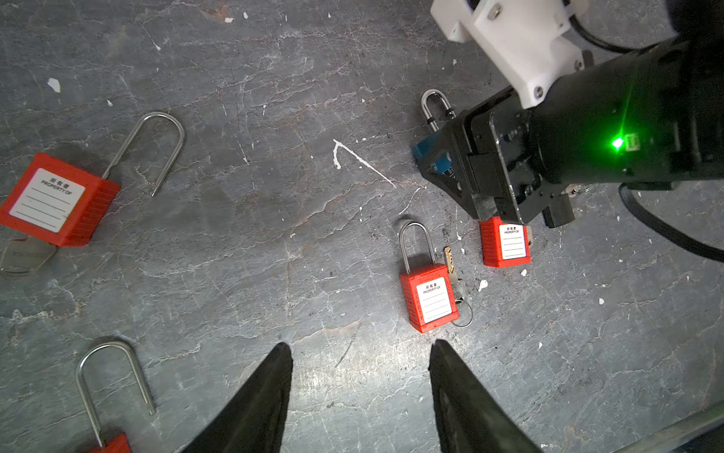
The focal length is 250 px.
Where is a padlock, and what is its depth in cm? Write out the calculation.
Position in the image: (426, 284)
Edges: (400, 281), (447, 269)
Apparent size = √((447 - 400)² + (281 - 269)²) = 49 px
Actual size ≈ 4.3 cm
Distance = focal length × actual size / apparent size = 250 × 4.3 / 49 = 21.9 cm
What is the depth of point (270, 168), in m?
0.212
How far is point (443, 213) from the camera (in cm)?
24.9
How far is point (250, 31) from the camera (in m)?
0.217
